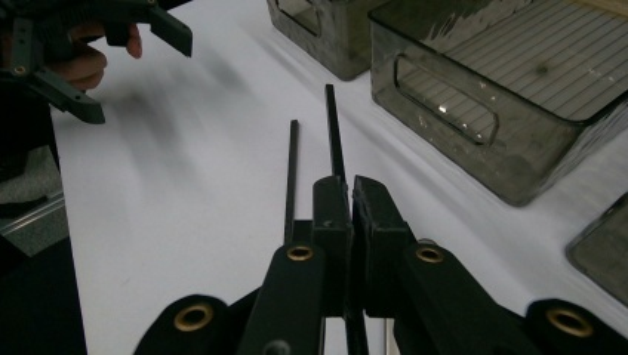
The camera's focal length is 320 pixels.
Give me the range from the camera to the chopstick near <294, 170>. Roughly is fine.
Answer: 249 mm
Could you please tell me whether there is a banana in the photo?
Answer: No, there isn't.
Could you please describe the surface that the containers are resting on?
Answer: They are resting on a flat white tabletop.
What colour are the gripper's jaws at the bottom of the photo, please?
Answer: The gripper's jaws are black.
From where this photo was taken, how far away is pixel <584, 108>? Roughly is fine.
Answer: 243 mm
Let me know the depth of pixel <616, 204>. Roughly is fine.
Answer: 146 mm
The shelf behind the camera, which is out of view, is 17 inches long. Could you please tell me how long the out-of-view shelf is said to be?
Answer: The shelf is said to be 17 inches long.
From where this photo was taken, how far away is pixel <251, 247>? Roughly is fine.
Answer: 219 mm
